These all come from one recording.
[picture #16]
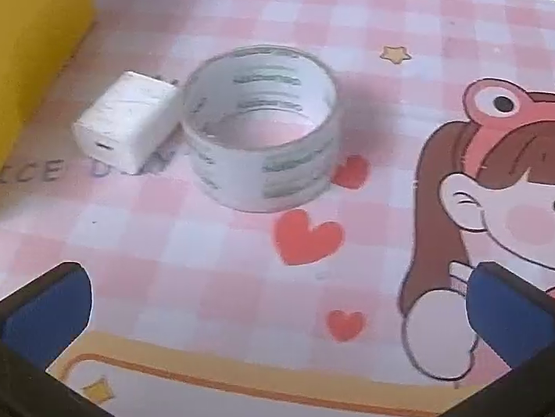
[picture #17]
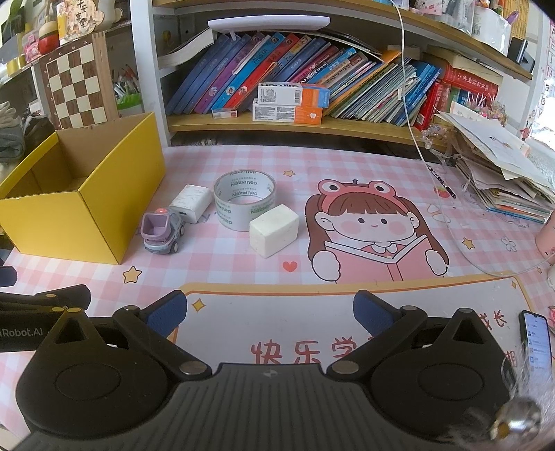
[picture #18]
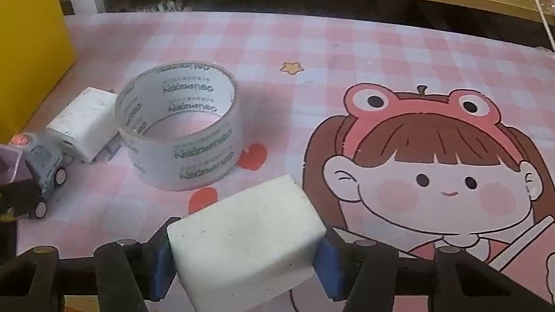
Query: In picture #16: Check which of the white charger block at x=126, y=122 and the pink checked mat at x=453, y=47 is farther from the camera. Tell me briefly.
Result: That's the pink checked mat.
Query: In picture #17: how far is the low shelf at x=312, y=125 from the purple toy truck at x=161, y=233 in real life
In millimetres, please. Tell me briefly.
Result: 385 mm
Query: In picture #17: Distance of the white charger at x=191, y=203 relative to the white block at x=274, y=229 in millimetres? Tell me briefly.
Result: Roughly 126 mm in a straight line.
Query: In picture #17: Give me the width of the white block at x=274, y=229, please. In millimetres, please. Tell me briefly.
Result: My estimate is 67 mm.
